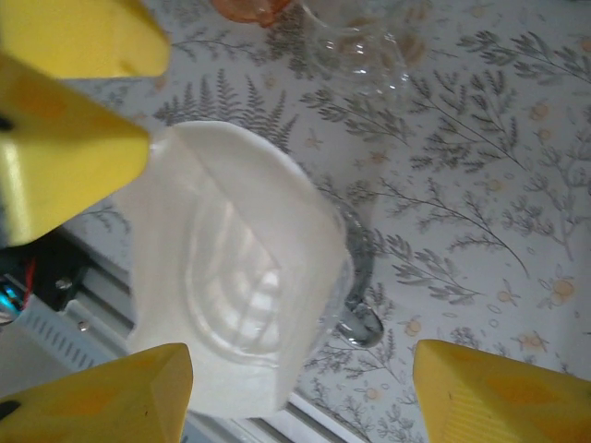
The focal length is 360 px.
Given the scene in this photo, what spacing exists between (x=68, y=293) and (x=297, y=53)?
0.347 metres

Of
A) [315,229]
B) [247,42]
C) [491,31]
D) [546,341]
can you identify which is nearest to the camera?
[315,229]

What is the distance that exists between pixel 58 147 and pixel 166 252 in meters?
0.090

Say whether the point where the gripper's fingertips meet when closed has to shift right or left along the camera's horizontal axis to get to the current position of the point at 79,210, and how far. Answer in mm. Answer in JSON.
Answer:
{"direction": "left", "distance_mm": 60}

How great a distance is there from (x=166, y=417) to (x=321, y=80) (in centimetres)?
31.4

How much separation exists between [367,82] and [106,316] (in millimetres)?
356

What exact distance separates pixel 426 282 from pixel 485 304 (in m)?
0.048

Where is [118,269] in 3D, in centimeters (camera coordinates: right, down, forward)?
(-19.2, 5.2, 38.2)

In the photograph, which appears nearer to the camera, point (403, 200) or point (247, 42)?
point (403, 200)

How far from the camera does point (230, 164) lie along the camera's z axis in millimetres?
151

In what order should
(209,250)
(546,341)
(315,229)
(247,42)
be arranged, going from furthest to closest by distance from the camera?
(247,42)
(546,341)
(209,250)
(315,229)

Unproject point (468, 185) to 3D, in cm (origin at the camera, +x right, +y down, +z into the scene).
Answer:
(14.1, -2.9, 29.7)

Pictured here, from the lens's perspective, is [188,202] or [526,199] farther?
[526,199]

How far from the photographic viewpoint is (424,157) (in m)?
0.307

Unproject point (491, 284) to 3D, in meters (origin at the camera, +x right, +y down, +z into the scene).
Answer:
(0.156, 0.051, 0.288)

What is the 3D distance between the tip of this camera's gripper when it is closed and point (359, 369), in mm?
243

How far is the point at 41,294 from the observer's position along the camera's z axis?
0.394 meters

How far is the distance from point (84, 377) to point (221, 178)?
98 mm

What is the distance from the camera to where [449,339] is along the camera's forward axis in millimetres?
294

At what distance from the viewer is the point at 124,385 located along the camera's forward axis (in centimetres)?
6.9

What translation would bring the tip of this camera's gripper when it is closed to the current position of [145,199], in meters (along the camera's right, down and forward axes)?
(-0.067, -0.045, 0.062)

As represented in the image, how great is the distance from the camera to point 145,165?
106mm

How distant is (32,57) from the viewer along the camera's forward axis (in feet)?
0.433

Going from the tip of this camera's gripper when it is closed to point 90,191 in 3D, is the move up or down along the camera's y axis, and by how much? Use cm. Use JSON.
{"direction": "up", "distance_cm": 4.3}

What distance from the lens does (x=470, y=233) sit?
11.59 inches

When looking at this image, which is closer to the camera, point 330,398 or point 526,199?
point 526,199

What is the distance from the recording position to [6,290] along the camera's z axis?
41.9 cm
